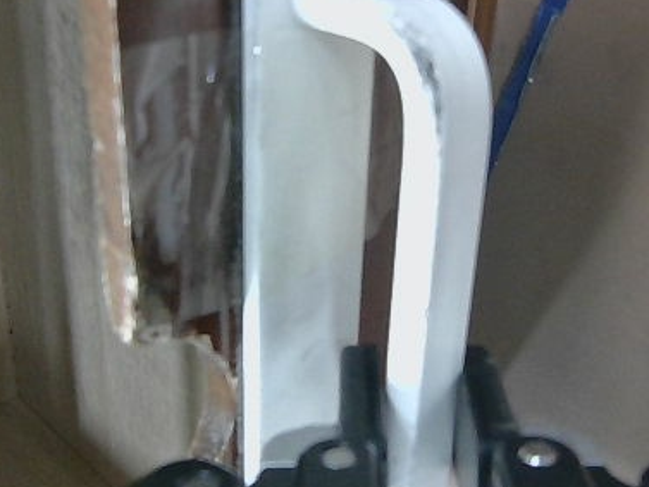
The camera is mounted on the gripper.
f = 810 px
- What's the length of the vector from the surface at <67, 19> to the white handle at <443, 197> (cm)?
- 22.2cm.
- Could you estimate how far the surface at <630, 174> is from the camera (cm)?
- 26.4cm.
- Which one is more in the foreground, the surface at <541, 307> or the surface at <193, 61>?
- The surface at <193, 61>.
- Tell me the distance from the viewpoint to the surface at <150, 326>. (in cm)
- 13.4cm.
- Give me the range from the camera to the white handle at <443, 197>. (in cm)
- 11.9cm.
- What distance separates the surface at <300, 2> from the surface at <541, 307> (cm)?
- 21.5cm.
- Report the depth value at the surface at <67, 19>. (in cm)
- 29.5cm.
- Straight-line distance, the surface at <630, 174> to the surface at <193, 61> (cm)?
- 19.0cm.
